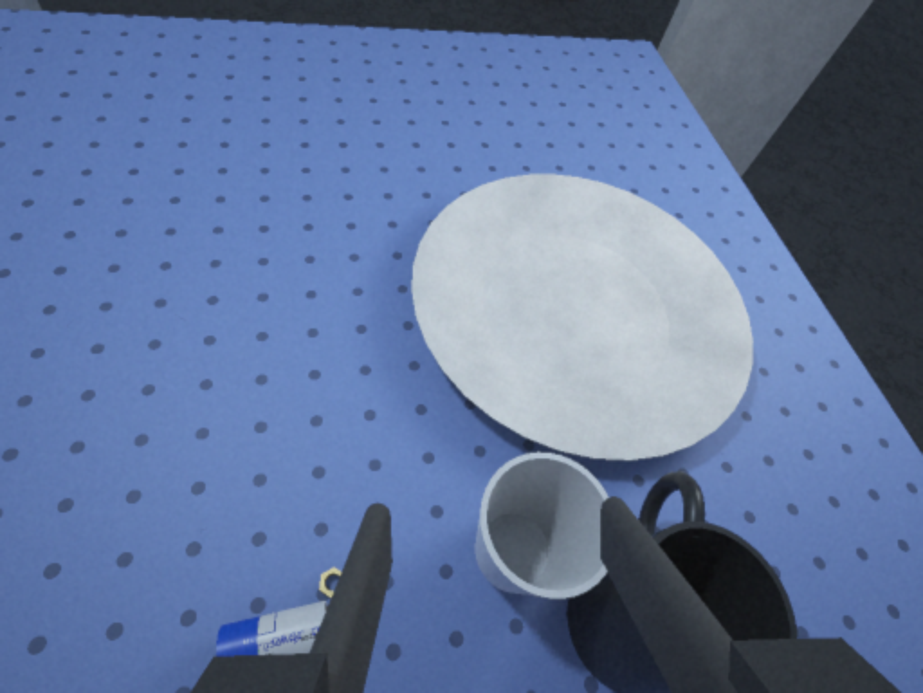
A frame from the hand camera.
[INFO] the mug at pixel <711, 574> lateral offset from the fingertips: Right: 0.118 m.
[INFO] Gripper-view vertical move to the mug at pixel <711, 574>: Down.
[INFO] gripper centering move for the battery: Left: 0.099 m / down: 0.092 m.
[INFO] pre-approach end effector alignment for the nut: Left: 0.083 m / down: 0.086 m.
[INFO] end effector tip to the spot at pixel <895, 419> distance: 0.405 m.
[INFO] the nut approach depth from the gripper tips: 0.117 m.
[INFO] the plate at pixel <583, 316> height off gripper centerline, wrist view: Up: 0.047 m.
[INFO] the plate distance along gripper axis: 0.255 m.
